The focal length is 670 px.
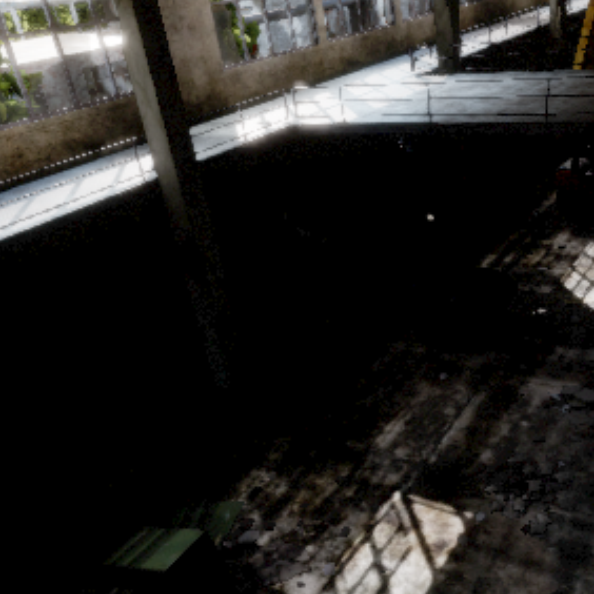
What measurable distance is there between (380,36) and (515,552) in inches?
651

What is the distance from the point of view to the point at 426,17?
73.6 ft

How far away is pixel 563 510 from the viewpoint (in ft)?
27.6

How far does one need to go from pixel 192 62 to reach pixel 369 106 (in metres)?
3.85

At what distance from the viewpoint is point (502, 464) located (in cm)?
948

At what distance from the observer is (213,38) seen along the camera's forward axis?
50.4 ft

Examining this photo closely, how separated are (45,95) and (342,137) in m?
22.2

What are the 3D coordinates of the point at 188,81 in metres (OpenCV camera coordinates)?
(-2.16, -4.48, 14.94)

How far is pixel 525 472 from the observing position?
29.9 feet

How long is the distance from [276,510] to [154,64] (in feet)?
21.9

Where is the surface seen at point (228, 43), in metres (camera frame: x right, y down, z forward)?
(-3.35, -13.38, 37.84)

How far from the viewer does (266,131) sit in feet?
44.3

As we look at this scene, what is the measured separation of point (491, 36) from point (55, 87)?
2313cm

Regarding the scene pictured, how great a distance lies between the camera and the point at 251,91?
16.5 metres

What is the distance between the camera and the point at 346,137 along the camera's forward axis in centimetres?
1971

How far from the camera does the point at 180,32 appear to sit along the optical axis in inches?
576

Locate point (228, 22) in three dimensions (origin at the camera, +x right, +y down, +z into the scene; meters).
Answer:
(-3.36, -14.57, 38.10)
